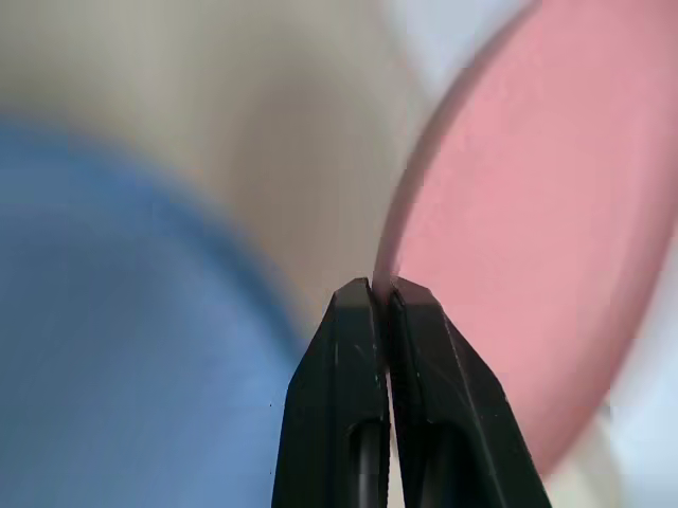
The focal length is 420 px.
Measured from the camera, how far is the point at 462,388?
0.210 ft

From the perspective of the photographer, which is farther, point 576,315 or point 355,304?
point 576,315

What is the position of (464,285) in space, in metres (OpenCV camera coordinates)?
(0.038, 0.009, 0.128)

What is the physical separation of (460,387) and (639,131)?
0.17 m

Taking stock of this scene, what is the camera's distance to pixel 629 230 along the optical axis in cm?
19.4

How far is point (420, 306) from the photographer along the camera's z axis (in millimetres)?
79

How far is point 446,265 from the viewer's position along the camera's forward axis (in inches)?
4.63

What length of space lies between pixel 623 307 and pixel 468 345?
18.1 centimetres

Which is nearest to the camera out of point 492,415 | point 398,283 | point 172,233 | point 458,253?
point 492,415

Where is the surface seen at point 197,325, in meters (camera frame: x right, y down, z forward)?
(-0.054, 0.027, 0.161)

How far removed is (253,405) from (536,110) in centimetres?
14.5

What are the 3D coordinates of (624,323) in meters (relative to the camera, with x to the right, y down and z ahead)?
(0.147, 0.035, 0.213)

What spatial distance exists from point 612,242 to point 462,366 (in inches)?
6.34

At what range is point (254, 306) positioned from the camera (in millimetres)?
180

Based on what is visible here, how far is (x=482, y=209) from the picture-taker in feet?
0.40

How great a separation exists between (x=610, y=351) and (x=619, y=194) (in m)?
0.08

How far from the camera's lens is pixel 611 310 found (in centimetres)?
20.2

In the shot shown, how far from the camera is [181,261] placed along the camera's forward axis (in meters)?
0.16

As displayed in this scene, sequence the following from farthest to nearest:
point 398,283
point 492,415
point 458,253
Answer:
point 458,253, point 398,283, point 492,415

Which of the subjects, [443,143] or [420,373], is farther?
[443,143]

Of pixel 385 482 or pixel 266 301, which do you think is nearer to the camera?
pixel 385 482

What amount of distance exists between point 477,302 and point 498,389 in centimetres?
7.2

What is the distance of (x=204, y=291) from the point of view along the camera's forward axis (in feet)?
0.55
